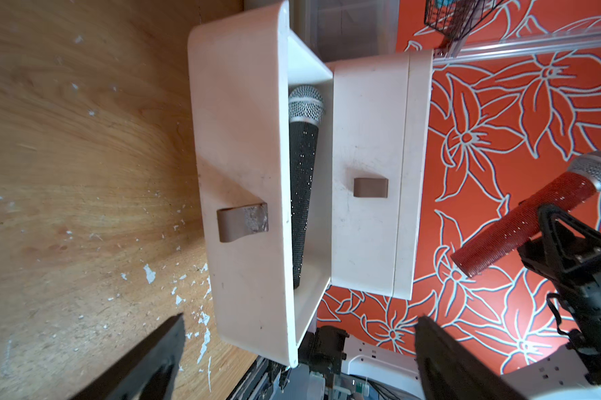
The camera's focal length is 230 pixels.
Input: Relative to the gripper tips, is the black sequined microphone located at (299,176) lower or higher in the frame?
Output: higher
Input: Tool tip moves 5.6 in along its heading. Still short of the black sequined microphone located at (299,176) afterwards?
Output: yes
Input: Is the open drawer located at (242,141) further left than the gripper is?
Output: yes
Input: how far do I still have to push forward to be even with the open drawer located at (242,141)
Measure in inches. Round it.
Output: 4 in
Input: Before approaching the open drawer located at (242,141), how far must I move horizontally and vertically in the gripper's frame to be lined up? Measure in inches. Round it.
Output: left 2 in and up 2 in
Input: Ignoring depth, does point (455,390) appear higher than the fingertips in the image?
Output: no
